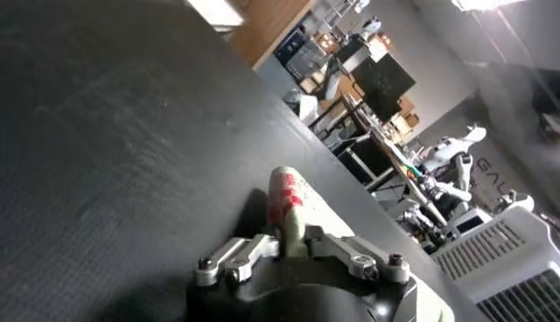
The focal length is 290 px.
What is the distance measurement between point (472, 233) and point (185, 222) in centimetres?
172.5

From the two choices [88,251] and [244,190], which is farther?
[244,190]

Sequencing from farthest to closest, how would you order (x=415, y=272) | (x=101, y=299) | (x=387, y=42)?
(x=387, y=42) > (x=415, y=272) > (x=101, y=299)

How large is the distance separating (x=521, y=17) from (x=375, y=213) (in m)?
6.154

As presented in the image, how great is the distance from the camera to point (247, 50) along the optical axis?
3.462 feet

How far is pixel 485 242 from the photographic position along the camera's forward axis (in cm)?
138.5

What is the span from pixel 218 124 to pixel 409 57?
8215mm

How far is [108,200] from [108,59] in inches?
5.66

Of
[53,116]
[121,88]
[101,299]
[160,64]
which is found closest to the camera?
[101,299]

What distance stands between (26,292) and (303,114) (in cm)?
327.5

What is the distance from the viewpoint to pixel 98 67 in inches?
8.65

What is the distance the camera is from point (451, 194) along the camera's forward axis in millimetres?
2534

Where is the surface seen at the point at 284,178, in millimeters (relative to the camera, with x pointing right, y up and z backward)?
(4, -15, -275)

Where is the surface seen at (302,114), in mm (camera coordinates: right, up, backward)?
(251, 544, -3289)

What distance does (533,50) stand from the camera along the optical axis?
16.318 ft

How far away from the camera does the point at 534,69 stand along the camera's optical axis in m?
5.269

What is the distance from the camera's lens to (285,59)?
6.345 meters

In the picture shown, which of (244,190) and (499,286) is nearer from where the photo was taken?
(244,190)

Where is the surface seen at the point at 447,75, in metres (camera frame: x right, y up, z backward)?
(4.283, 2.204, -7.302)

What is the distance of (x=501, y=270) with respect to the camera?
47.12 inches

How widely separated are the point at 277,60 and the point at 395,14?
3.470m

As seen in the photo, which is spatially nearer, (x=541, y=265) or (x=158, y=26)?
(x=158, y=26)

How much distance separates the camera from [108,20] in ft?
0.912
